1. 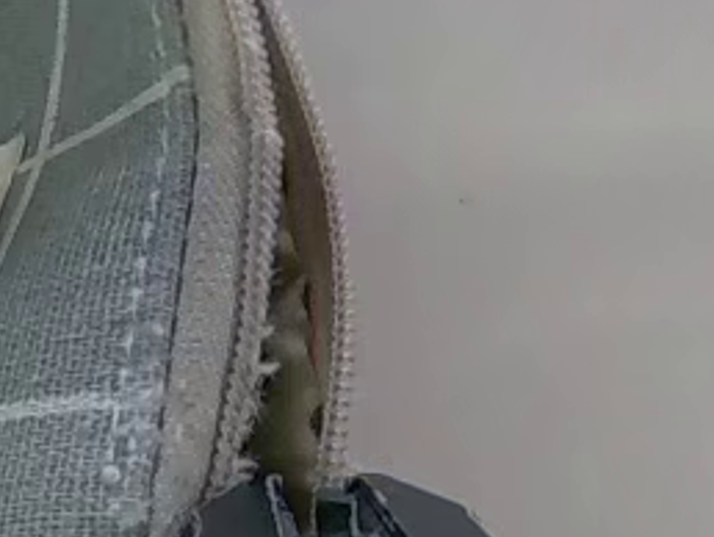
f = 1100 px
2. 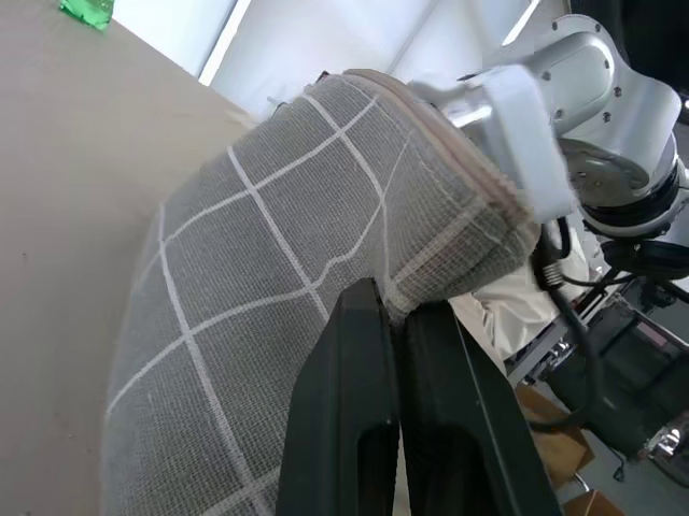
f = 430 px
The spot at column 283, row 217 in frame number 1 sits 11 centimetres from the camera.
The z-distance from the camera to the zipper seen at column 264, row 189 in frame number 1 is 10 centimetres.
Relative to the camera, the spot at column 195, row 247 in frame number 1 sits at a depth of 10 centimetres.
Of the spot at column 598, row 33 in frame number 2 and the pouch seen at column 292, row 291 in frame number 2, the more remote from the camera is the spot at column 598, row 33 in frame number 2.
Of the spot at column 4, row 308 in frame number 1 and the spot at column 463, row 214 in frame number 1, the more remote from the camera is the spot at column 463, row 214 in frame number 1.
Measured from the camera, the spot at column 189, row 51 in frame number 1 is 11 centimetres away.
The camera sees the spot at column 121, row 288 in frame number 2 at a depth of 17 centimetres.
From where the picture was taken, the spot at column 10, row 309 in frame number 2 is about 14 centimetres away.
